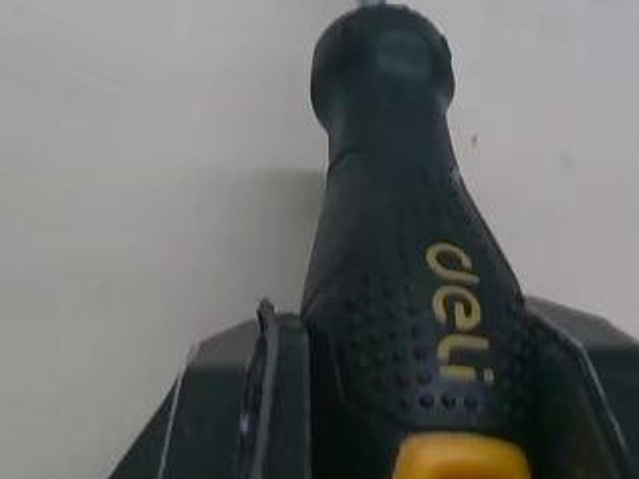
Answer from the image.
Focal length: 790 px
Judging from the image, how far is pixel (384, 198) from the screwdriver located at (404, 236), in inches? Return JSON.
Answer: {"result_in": 0.3}
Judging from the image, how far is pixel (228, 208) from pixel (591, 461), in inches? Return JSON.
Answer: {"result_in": 3.1}
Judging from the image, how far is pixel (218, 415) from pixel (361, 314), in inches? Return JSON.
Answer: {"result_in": 0.7}
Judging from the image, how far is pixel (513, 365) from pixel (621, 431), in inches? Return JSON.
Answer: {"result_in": 0.6}
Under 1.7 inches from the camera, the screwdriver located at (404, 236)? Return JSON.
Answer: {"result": false}
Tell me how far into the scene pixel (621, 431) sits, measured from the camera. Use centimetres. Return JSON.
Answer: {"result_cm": 6.3}
